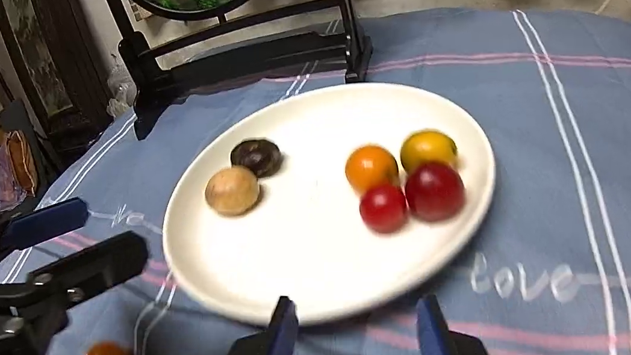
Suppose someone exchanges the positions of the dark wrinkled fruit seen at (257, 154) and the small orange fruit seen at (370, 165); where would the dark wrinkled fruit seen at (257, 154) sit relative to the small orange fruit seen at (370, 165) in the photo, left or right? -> right
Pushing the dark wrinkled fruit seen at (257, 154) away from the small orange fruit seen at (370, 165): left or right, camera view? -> left
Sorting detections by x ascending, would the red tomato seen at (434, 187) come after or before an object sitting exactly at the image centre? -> after
